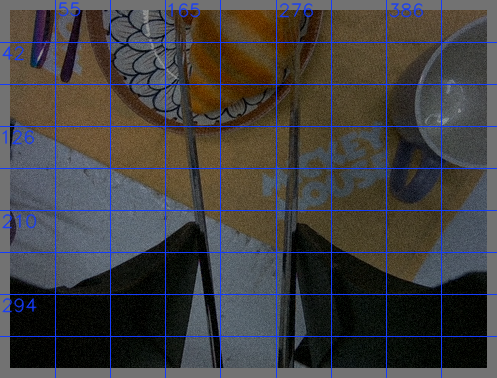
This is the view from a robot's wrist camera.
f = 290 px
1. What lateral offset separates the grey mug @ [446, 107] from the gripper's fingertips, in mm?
167 millimetres to the right
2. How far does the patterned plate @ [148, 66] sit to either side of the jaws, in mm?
95 millimetres to the left
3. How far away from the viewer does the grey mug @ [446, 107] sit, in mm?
about 243 millimetres
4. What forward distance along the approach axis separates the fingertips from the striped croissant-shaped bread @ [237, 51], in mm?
about 126 millimetres
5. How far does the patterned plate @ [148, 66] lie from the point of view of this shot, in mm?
about 281 millimetres
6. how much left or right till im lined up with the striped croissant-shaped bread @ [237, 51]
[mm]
7 millimetres to the left
